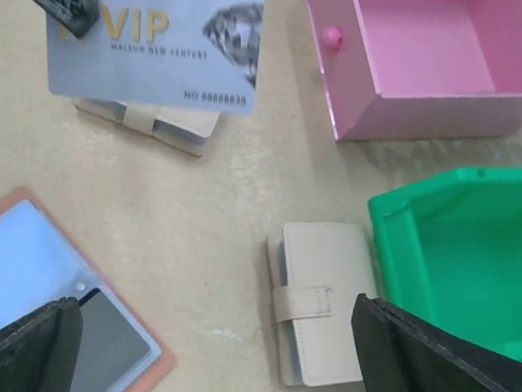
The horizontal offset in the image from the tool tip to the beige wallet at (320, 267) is 0.068 m right.
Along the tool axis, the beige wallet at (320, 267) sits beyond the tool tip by 0.143 m.
